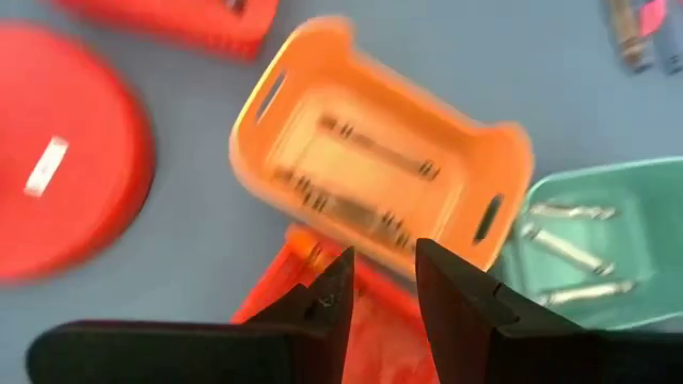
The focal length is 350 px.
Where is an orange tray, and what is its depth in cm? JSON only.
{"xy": [323, 81], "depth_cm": 23.2}
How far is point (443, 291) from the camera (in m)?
0.080
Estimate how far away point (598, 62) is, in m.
0.288
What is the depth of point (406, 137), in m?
0.245
